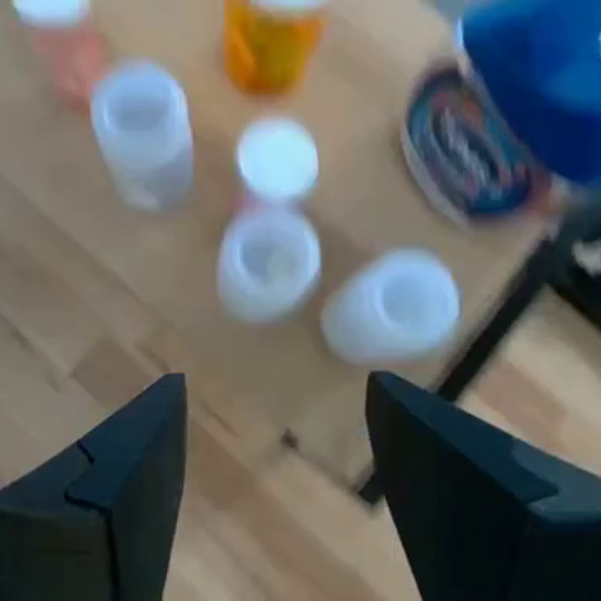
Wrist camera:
With pixel x growing to the right, is the blue-capped bottle @ (536, 117)'s x-coordinate smaller or larger than the gripper's in the camera image? Return JSON.
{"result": "larger"}

After a left-right flip of the image, is the blue-capped bottle @ (536, 117) to the left or right of the white cap @ (277, 147)? Return JSON.
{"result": "left"}

